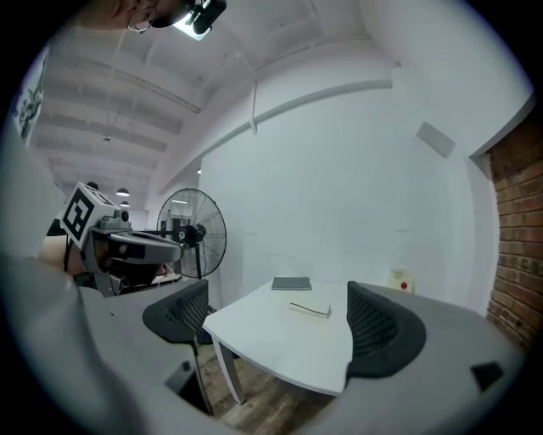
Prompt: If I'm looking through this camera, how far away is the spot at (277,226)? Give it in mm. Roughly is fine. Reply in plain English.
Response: The image puts the spot at (277,226) at a depth of 950 millimetres.

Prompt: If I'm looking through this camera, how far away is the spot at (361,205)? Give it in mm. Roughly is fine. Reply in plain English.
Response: The image puts the spot at (361,205) at a depth of 663 millimetres.

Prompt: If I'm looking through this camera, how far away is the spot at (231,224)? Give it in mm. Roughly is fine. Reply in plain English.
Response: The image puts the spot at (231,224) at a depth of 1238 millimetres.

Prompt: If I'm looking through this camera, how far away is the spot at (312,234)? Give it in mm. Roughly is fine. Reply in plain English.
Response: The image puts the spot at (312,234) at a depth of 807 millimetres.

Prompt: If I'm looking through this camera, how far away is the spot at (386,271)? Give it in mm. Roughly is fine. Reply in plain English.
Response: The image puts the spot at (386,271) at a depth of 551 millimetres.

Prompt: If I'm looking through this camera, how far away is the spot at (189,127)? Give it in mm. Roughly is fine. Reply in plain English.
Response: The image puts the spot at (189,127) at a depth of 2220 millimetres.

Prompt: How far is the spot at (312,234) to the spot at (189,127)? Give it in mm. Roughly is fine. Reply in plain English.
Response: The Euclidean distance from the spot at (312,234) to the spot at (189,127) measures 3311 millimetres.

